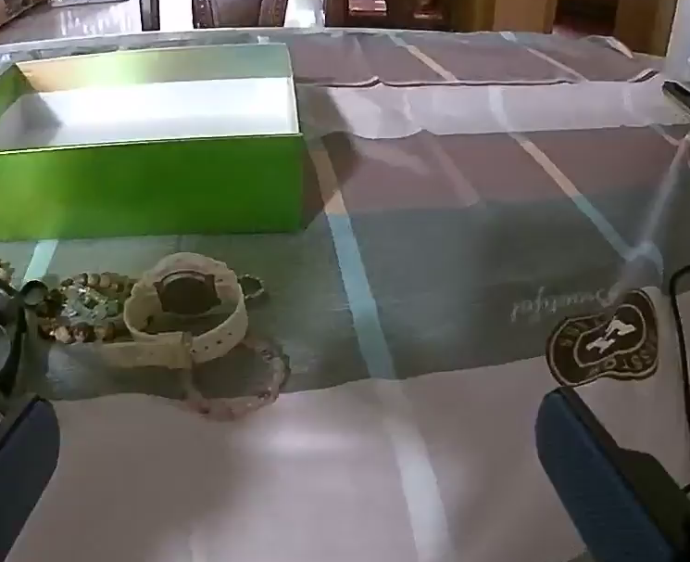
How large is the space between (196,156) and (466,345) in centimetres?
19.8

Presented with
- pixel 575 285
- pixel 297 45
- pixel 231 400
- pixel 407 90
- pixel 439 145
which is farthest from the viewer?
pixel 297 45

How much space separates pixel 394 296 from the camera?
0.347 m

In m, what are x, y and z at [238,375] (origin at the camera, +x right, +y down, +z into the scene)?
(-0.055, 0.049, 0.293)

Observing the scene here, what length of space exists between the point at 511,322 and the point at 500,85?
412 millimetres

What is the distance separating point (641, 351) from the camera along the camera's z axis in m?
0.281

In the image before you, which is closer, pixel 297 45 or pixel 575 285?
pixel 575 285

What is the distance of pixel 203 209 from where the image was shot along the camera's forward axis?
1.208 ft

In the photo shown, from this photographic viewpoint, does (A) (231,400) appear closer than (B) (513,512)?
No

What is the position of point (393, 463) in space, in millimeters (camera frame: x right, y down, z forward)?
(23, 85, 257)

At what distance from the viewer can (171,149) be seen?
336 mm

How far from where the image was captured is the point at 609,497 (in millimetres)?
80

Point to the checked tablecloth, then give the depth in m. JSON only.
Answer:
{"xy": [402, 224], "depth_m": 0.407}

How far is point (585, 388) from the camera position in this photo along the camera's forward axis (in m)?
0.274

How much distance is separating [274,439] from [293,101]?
11.98 inches

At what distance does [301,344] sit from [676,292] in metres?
0.265

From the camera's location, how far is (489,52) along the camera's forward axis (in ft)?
2.458

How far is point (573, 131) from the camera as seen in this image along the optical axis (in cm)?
55.7

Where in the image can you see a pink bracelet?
(244, 382)
